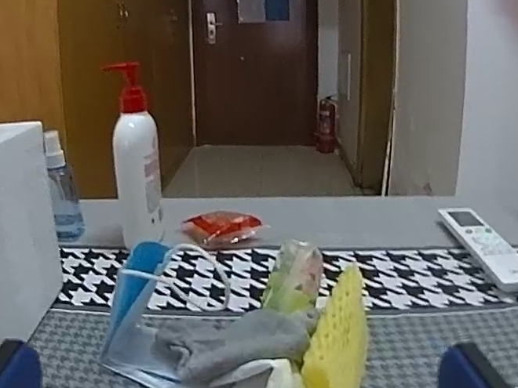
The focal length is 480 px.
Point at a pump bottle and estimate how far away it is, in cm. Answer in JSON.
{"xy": [137, 160], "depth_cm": 48.1}
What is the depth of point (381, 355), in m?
0.336
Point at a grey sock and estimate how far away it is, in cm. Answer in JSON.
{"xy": [234, 349], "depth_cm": 28.6}
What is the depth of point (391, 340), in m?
0.353
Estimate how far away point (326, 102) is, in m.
3.793
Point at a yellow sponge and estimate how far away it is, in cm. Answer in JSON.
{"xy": [335, 364], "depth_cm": 24.9}
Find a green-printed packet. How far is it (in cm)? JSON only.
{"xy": [294, 277], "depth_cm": 34.8}
